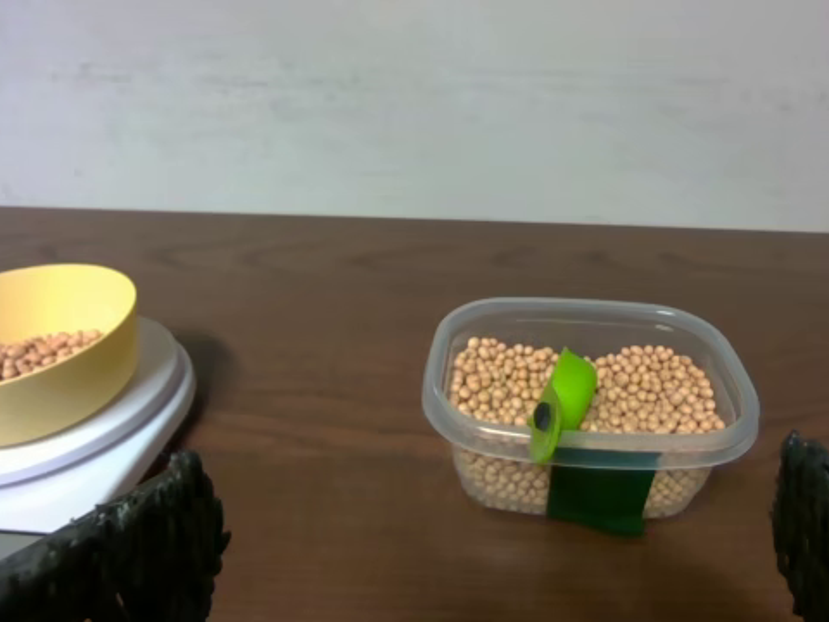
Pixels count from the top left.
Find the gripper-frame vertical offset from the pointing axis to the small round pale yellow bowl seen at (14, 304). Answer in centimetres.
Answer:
down: 6.1 centimetres
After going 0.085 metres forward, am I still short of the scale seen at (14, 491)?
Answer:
yes
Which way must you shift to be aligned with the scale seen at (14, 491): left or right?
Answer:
left
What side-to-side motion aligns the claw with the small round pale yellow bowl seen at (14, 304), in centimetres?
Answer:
left: 27.4 centimetres
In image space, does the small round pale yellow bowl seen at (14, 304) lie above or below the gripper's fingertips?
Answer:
above
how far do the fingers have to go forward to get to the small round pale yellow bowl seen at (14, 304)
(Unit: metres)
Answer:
about 0.220 metres
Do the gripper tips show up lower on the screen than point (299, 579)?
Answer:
no
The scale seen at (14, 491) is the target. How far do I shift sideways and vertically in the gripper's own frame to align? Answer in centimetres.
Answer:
left: 22.7 centimetres and down: 12.1 centimetres
